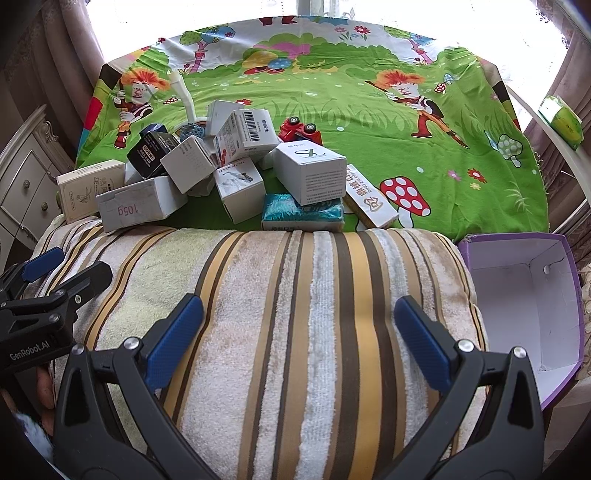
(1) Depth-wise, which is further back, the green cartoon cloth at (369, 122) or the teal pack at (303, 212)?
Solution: Between the green cartoon cloth at (369, 122) and the teal pack at (303, 212), the more distant from the lens is the green cartoon cloth.
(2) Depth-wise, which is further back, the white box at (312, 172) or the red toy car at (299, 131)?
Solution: Between the white box at (312, 172) and the red toy car at (299, 131), the more distant from the lens is the red toy car.
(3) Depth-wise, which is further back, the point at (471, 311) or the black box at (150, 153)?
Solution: Between the point at (471, 311) and the black box at (150, 153), the more distant from the lens is the black box at (150, 153).
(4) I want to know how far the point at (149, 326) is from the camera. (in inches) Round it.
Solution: Measured from the camera, the point at (149, 326) is 3 in away.
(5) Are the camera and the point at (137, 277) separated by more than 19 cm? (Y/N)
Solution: N
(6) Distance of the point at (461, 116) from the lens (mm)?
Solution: From the viewpoint of this photo, the point at (461, 116) is 303 mm away.
